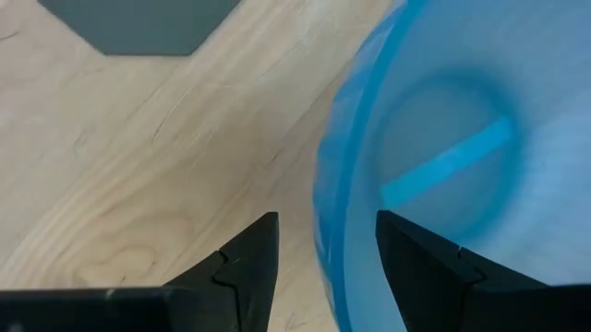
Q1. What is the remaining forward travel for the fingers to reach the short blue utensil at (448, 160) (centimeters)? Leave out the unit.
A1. 4.3

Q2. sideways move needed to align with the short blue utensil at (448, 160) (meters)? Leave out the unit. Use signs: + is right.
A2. 0.064

